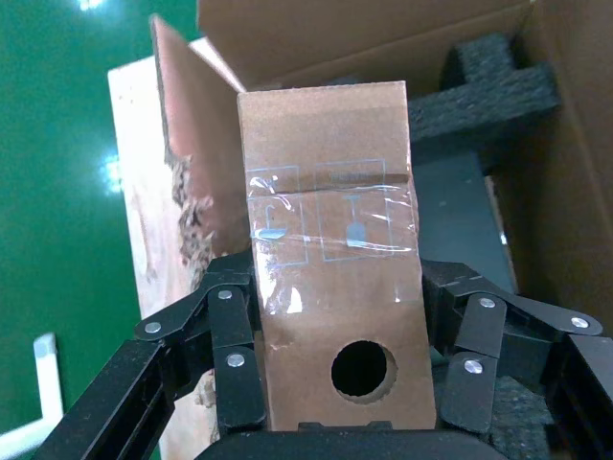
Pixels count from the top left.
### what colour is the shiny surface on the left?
the shiny surface on the left is green.

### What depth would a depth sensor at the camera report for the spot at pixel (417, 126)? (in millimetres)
Around 302 millimetres.

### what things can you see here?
cardboard pieces, black gripper, dark foam, white object, green surface

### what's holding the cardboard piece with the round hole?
gripper

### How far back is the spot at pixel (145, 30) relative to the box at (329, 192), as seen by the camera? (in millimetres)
Around 352 millimetres.

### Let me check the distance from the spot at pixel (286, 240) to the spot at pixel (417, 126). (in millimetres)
Around 200 millimetres.

